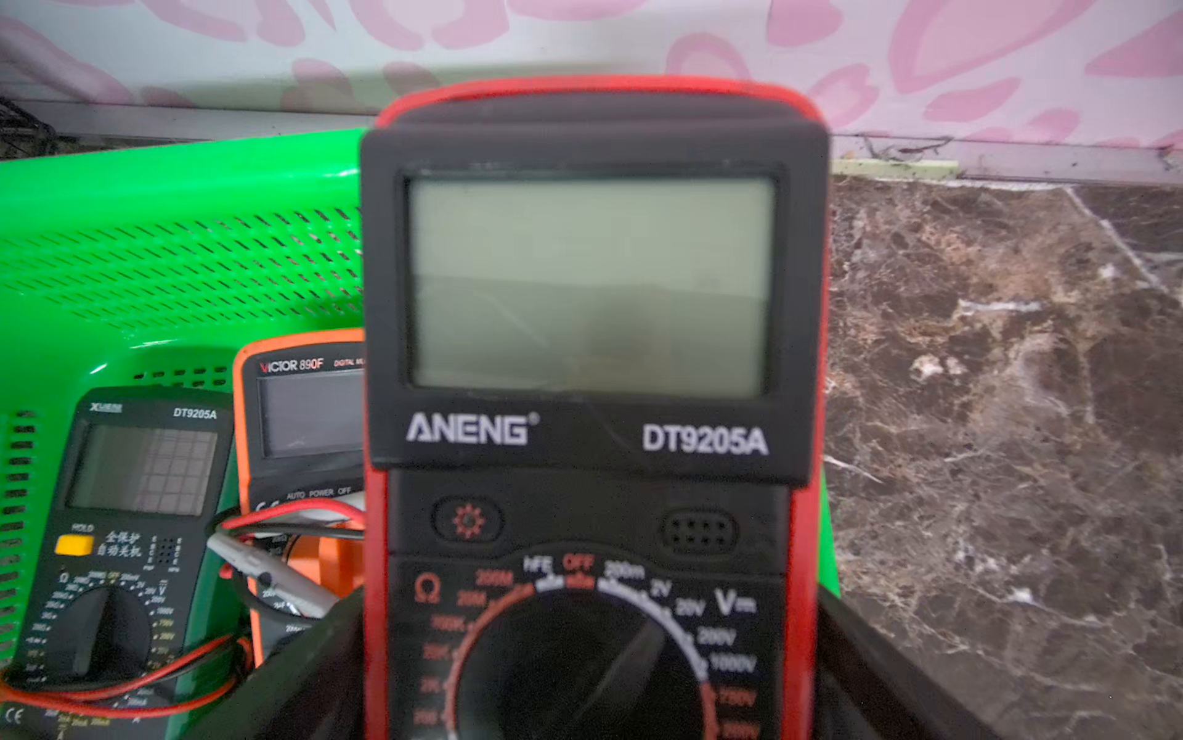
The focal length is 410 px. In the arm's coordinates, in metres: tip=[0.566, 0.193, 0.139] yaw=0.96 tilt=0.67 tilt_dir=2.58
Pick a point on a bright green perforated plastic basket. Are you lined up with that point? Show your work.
Bright green perforated plastic basket: at (174, 253)
Going straight down, the gripper lands at: (596, 527)
Error right in the picture ≈ -0.165 m
Error up in the picture ≈ 0.103 m
Picture right, in the arm's axes = (cos(yaw), sin(yaw)) = (cos(0.96), sin(0.96)) = (0.574, 0.819)
Picture up, in the arm's axes = (-sin(yaw), cos(yaw)) = (-0.819, 0.574)
Move = error right · picture right + error up · picture up = -0.165 · (0.574, 0.819) + 0.103 · (-0.819, 0.574) = (-0.179, -0.076) m
Target = tip + move = (0.566, 0.193) + (-0.179, -0.076) = (0.387, 0.117) m
Distance to move = √((-0.179)² + (-0.076)²) = 0.194 m
Lined up (within 0.02 m)? 0.194 ≥ 0.02, so no
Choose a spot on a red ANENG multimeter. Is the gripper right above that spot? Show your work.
Red ANENG multimeter: at (597, 219)
Going straight down, the gripper lands at: (596, 527)
Error right in the picture ≈ 0.002 m
Error up in the picture ≈ 0.067 m
Picture right, in the arm's axes = (cos(yaw), sin(yaw)) = (cos(0.96), sin(0.96)) = (0.574, 0.819)
Picture up, in the arm's axes = (-sin(yaw), cos(yaw)) = (-0.819, 0.574)
Move = error right · picture right + error up · picture up = 0.002 · (0.574, 0.819) + 0.067 · (-0.819, 0.574) = (-0.054, 0.040) m
Target = tip + move = (0.566, 0.193) + (-0.054, 0.040) = (0.512, 0.233) m
Distance to move = √((-0.054)² + 0.040²) = 0.067 m
Lined up (within 0.02 m)? 0.067 ≥ 0.02, so no
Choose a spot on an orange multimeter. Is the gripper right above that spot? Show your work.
Orange multimeter: at (297, 376)
Going straight down, the gripper lands at: (596, 527)
Error right in the picture ≈ -0.123 m
Error up in the picture ≈ 0.061 m
Picture right, in the arm's axes = (cos(yaw), sin(yaw)) = (cos(0.96), sin(0.96)) = (0.574, 0.819)
Picture up, in the arm's axes = (-sin(yaw), cos(yaw)) = (-0.819, 0.574)
Move = error right · picture right + error up · picture up = -0.123 · (0.574, 0.819) + 0.061 · (-0.819, 0.574) = (-0.121, -0.066) m
Target = tip + move = (0.566, 0.193) + (-0.121, -0.066) = (0.445, 0.127) m
Distance to move = √((-0.121)² + (-0.066)²) = 0.138 m
Lined up (within 0.02 m)? 0.138 ≥ 0.02, so no
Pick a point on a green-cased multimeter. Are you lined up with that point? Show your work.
Green-cased multimeter: at (129, 599)
Going straight down, the gripper lands at: (596, 527)
Error right in the picture ≈ -0.198 m
Error up in the picture ≈ -0.025 m
Picture right, in the arm's axes = (cos(yaw), sin(yaw)) = (cos(0.96), sin(0.96)) = (0.574, 0.819)
Picture up, in the arm's axes = (-sin(yaw), cos(yaw)) = (-0.819, 0.574)
Move = error right · picture right + error up · picture up = -0.198 · (0.574, 0.819) + (-0.025) · (-0.819, 0.574) = (-0.093, -0.177) m
Target = tip + move = (0.566, 0.193) + (-0.093, -0.177) = (0.473, 0.016) m
Distance to move = √((-0.093)² + (-0.177)²) = 0.200 m
Lined up (within 0.02 m)? 0.200 ≥ 0.02, so no
